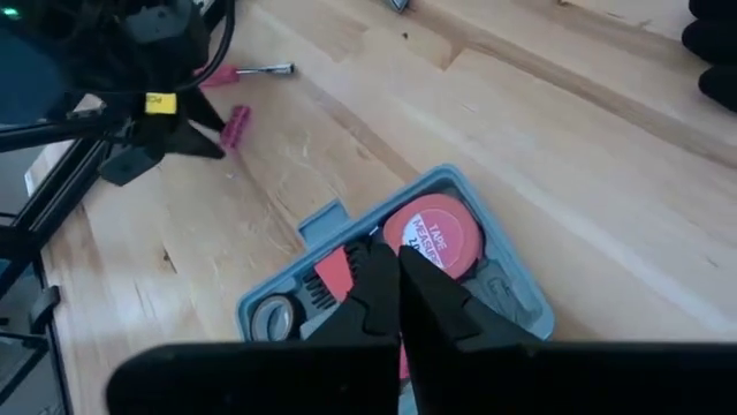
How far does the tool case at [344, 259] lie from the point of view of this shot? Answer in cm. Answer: Estimated at 27.0cm.
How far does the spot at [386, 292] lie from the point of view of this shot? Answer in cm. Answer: Estimated at 7.6cm.
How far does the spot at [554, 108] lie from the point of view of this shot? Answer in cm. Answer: Estimated at 25.2cm.
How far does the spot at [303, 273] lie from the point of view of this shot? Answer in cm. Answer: Estimated at 28.8cm.
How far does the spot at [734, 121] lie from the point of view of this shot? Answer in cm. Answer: Estimated at 20.5cm.
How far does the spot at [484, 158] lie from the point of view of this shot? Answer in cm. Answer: Estimated at 26.5cm.
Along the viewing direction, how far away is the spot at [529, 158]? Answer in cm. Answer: Approximately 25.0cm.
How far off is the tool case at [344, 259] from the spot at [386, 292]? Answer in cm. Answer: About 19.7cm apart.
